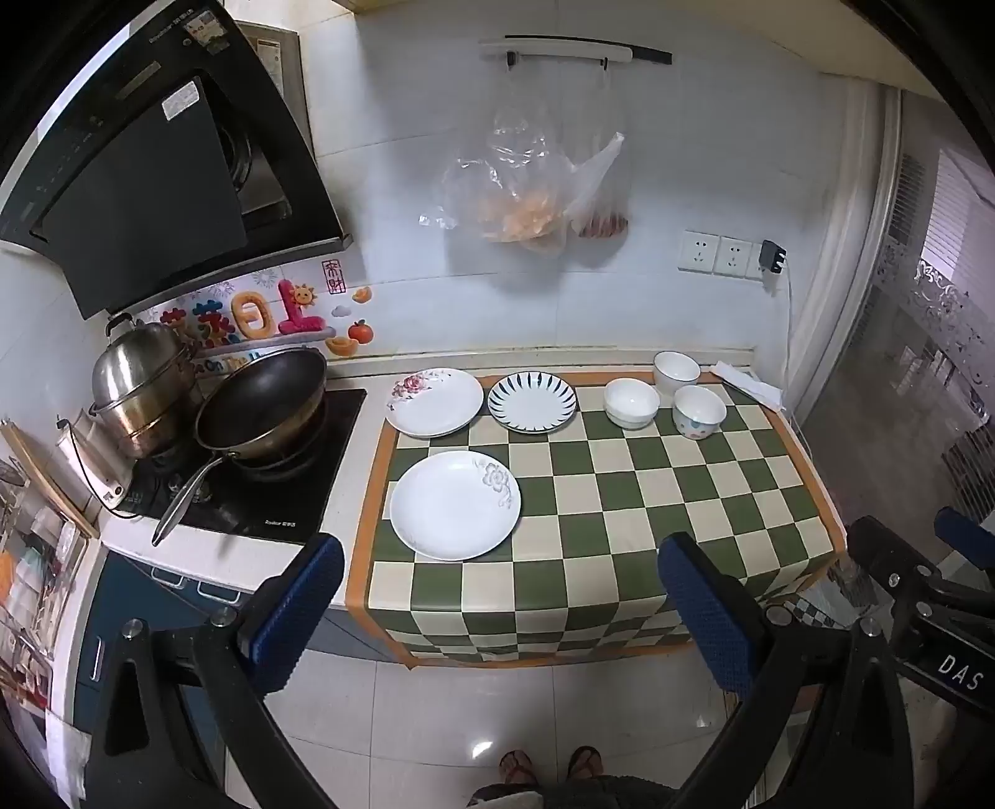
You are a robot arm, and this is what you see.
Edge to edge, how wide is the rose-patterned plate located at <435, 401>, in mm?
205mm
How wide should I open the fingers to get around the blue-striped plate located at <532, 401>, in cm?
I'd say 18.2cm.
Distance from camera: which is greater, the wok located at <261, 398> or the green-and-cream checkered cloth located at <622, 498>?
The wok, it's more distant.
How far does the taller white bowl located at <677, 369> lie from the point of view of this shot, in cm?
I'd estimate 77.2cm.
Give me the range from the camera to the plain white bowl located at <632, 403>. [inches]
It's roughly 28.0in from the lens.
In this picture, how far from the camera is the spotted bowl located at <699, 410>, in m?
Roughly 0.675m from the viewpoint.
